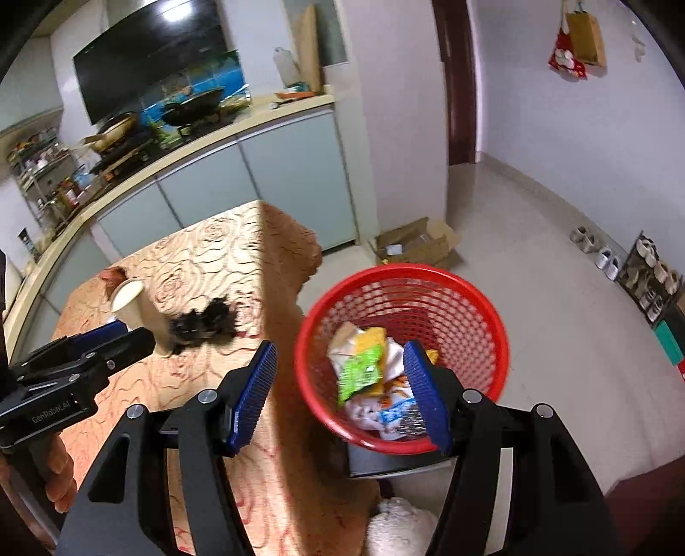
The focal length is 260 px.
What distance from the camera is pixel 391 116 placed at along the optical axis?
69.6cm

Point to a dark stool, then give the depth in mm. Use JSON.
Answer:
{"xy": [385, 462], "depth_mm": 305}

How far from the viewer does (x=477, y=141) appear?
70.37 inches

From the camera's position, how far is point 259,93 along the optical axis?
113.0 centimetres

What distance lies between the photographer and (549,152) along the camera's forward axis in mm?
1182

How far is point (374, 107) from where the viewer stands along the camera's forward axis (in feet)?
2.18

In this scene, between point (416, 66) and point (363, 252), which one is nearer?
point (416, 66)

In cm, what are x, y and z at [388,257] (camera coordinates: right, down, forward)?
(19.3, -9.3, 103.4)

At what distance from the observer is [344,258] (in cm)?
132.9

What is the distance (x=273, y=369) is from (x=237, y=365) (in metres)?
0.16

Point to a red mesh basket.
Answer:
[492,325]

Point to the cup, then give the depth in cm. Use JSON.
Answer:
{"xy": [128, 304], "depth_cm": 21.6}

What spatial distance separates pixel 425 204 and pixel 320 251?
552 mm

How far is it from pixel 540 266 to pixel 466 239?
430mm

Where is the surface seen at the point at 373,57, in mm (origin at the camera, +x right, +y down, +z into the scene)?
(95, -642, 547)

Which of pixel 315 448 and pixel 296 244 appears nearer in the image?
pixel 315 448

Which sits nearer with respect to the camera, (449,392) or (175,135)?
(449,392)

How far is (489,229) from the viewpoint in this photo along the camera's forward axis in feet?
4.25

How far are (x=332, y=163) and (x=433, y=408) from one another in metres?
1.08

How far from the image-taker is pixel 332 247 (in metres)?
1.35
